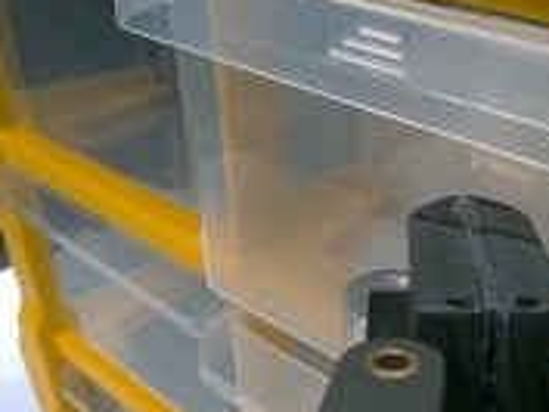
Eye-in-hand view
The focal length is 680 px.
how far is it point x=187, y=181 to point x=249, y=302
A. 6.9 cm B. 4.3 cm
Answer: B.
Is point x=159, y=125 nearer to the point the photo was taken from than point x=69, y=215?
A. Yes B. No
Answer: A.
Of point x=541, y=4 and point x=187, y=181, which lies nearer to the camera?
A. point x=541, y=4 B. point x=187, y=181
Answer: A.
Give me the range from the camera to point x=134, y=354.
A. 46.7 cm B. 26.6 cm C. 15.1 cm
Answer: B.
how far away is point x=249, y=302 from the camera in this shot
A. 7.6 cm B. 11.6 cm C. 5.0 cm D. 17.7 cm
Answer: D.
